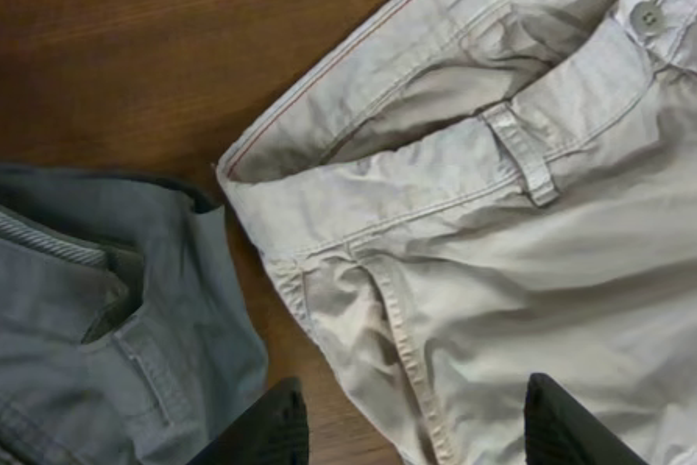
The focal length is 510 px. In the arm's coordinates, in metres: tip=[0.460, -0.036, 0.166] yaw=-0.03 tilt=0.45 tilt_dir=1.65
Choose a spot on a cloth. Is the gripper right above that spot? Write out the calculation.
Cloth: pixel (94, 353)
Spot straight below the gripper: (433, 288)
Error right in the picture ≈ -0.124 m
Error up in the picture ≈ -0.016 m
Picture right, in the arm's axes = (cos(yaw), sin(yaw)) = (cos(-0.03), sin(-0.03)) = (1.000, -0.030)
Picture up, in the arm's axes = (-sin(yaw), cos(yaw)) = (0.030, 1.000)
Move = error right * picture right + error up * picture up = -0.124 * (1.000, -0.030) + (-0.016) * (0.030, 1.000) = (-0.124, -0.012) m
Goal = tip + move = (0.460, -0.036) + (-0.124, -0.012) = (0.336, -0.048) m
Distance to move = sqrt((-0.124)^2 + (-0.012)^2) = 0.125 m
Lined up (within 0.02 m)? 0.125 >= 0.02, so no
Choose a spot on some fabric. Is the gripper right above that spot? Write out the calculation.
Fabric: pixel (568, 188)
Spot straight below the gripper: (433, 288)
Error right in the picture ≈ 0.069 m
Error up in the picture ≈ 0.052 m
Picture right, in the arm's axes = (cos(yaw), sin(yaw)) = (cos(-0.03), sin(-0.03)) = (1.000, -0.030)
Picture up, in the arm's axes = (-sin(yaw), cos(yaw)) = (0.030, 1.000)
Move = error right * picture right + error up * picture up = 0.069 * (1.000, -0.030) + 0.052 * (0.030, 1.000) = (0.071, 0.050) m
Goal = tip + move = (0.460, -0.036) + (0.071, 0.050) = (0.531, 0.014) m
Distance to move = sqrt(0.071^2 + 0.050^2) = 0.087 m
Lined up (within 0.02 m)? 0.087 >= 0.02, so no
